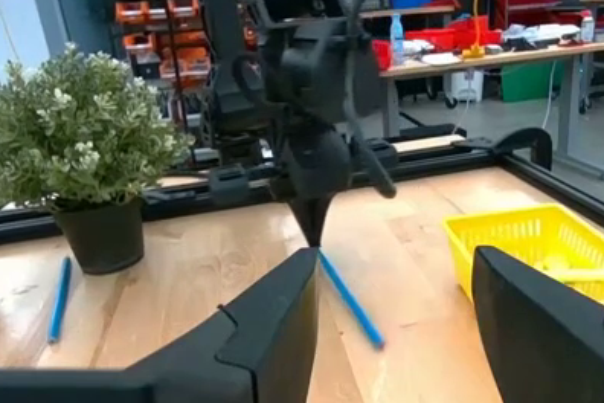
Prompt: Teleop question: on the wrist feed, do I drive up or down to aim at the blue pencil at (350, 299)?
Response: down

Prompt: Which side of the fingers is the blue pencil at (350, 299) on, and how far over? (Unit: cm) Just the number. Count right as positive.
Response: -0.9

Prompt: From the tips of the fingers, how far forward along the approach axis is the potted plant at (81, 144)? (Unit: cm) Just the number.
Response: 31.9

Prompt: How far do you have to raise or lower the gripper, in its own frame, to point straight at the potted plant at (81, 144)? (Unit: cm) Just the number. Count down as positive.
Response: 6.5

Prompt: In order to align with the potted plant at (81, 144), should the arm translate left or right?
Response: left

